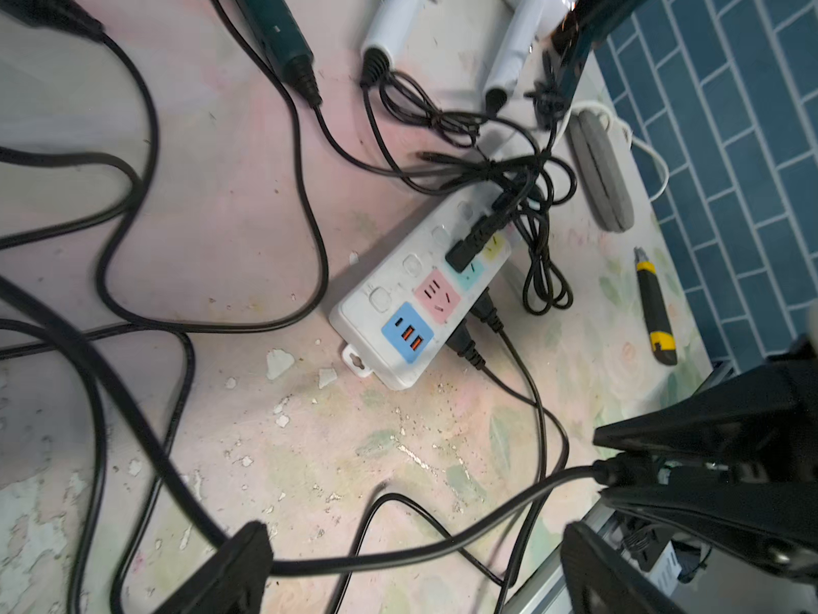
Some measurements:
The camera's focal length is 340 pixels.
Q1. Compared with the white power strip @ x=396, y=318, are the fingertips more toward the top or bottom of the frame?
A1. Bottom.

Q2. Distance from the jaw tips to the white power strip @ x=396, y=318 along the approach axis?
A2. Roughly 169 mm.

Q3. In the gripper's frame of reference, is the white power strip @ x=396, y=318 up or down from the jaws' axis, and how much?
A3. Down 21 mm.

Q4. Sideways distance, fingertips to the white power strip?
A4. Left 16 mm.

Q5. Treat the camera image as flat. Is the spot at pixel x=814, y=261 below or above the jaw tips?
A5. Above.

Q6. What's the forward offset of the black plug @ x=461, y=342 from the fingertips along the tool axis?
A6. Roughly 196 mm.

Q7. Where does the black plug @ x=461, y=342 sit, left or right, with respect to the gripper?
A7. Right.

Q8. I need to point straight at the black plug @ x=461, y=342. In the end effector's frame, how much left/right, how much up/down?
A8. Right 37 mm, down 55 mm.

